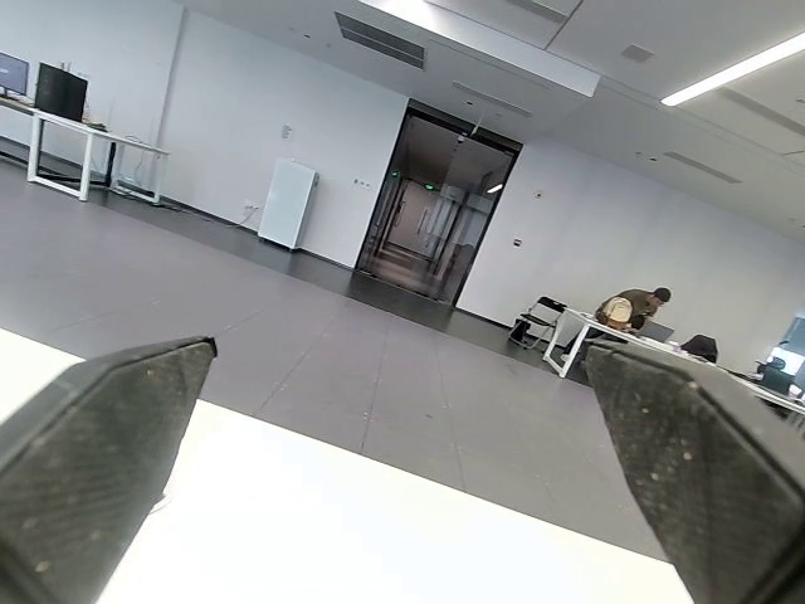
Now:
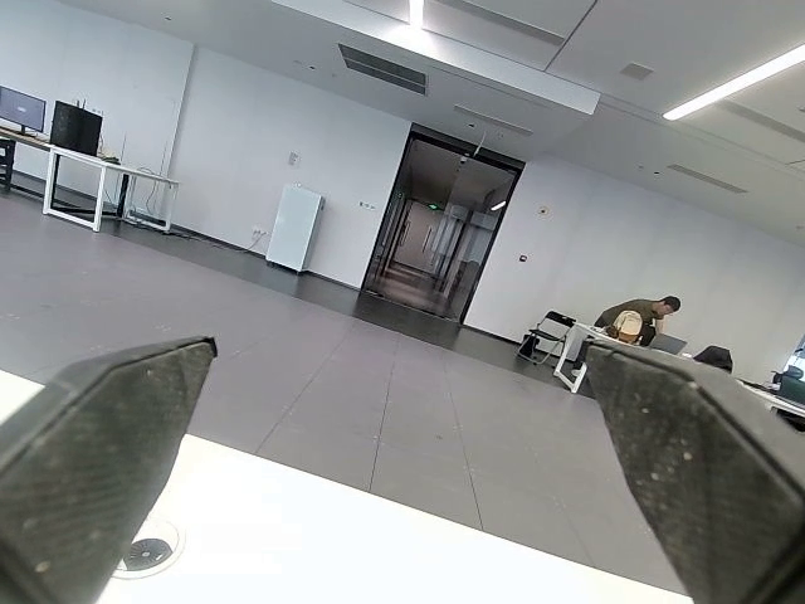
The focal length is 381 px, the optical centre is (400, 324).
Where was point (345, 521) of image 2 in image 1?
[334, 477]
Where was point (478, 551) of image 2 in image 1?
[461, 508]
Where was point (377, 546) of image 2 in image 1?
[365, 500]
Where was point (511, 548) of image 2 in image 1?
[492, 506]
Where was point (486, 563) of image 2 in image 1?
[467, 518]
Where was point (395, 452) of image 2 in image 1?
[384, 428]
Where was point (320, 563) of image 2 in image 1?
[309, 512]
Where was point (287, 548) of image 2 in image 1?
[278, 498]
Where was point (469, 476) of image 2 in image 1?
[456, 453]
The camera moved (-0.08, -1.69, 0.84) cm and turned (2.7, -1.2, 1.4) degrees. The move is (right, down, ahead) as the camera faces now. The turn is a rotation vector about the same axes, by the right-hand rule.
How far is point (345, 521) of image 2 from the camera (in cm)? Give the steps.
Match in image 1: (334, 477)
Lens distortion: small
Without the rotation = (334, 477) rotated by (-2.7, 1.2, -1.4) degrees = (345, 499)
Disparity in y = 499 - 521 = -22 px
Pixels from centre = 499 - 324 = 175 px
Depth = (focal length · move down - pixels from centre · move ahead) / disparity = (381 · (-1.69) - 175 · 0.84) / (-22) = (-643.89 - 147) / (-22) = -790.89 / (-22) = 35.9 cm
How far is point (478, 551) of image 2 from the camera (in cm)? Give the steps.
Match in image 1: (461, 508)
Lens distortion: small
Without the rotation = (461, 508) rotated by (-2.7, 1.2, -1.4) degrees = (476, 530)
Disparity in y = 530 - 551 = -21 px
Pixels from centre = 530 - 324 = 206 px
Depth = (focal length · move down - pixels from centre · move ahead) / disparity = (381 · (-1.69) - 206 · 0.84) / (-21) = (-643.89 - 173.04) / (-21) = -816.93 / (-21) = 38.9 cm
